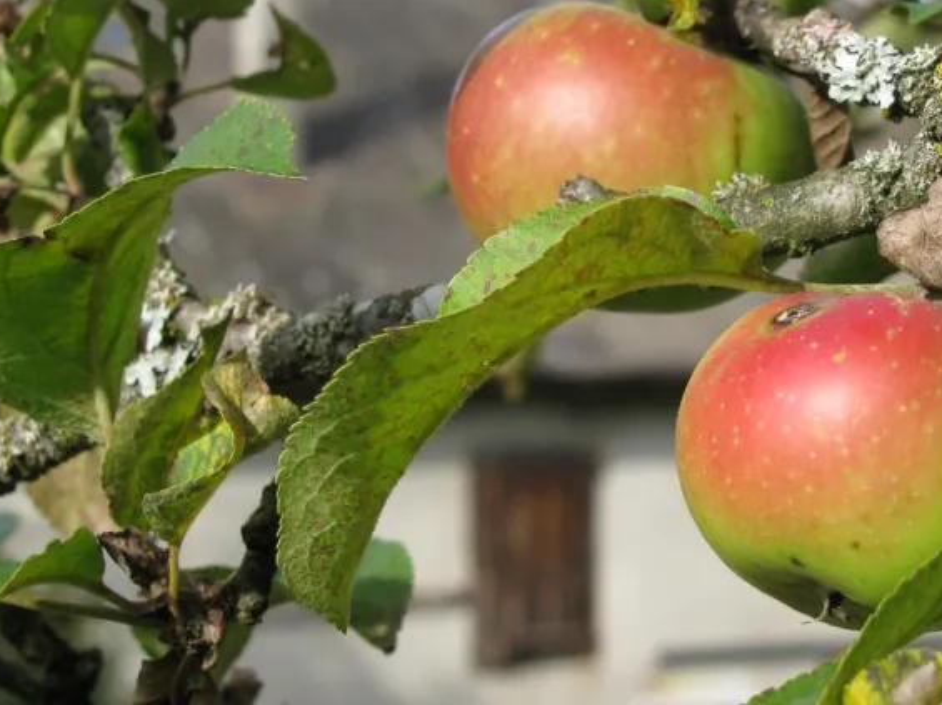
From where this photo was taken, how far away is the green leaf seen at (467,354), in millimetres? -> 436 millimetres
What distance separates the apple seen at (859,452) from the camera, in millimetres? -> 437 millimetres
